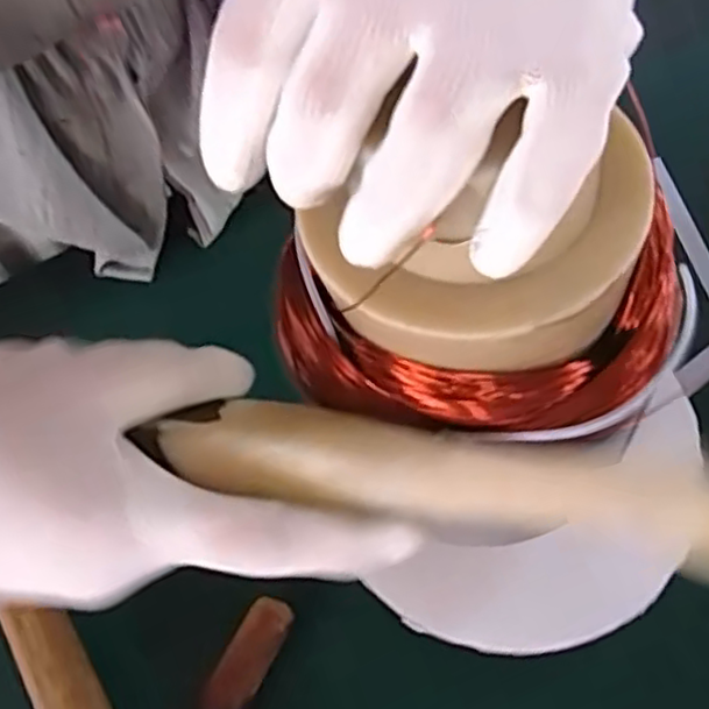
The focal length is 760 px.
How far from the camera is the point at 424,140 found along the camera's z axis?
0.560 feet

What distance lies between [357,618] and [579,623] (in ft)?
0.373

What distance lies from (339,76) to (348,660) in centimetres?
30.0

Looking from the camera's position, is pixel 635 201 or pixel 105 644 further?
pixel 105 644

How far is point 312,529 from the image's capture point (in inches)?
9.10

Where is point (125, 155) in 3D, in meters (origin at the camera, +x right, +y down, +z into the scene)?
(-0.120, -0.111, 0.445)

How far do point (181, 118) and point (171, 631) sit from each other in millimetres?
267

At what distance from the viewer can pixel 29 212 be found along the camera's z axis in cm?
42.4

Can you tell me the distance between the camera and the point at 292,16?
0.179m

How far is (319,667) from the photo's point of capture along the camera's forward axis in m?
0.385

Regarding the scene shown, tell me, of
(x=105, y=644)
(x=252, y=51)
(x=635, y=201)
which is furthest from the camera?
(x=105, y=644)

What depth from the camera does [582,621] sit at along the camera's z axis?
0.336 metres

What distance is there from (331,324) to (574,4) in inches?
5.12

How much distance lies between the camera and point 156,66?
16.05 inches

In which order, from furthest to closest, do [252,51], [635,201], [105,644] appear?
[105,644] > [635,201] > [252,51]

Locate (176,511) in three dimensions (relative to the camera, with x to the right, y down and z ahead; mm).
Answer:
(-47, 43, 228)

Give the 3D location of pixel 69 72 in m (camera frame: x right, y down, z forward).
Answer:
(-0.132, -0.137, 0.394)

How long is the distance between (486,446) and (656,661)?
19.2 centimetres

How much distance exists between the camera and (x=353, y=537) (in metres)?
0.232

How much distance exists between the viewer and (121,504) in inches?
8.77

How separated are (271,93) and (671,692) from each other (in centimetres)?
32.1

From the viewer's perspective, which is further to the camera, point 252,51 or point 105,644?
point 105,644

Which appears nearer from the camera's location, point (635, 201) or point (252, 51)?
point (252, 51)
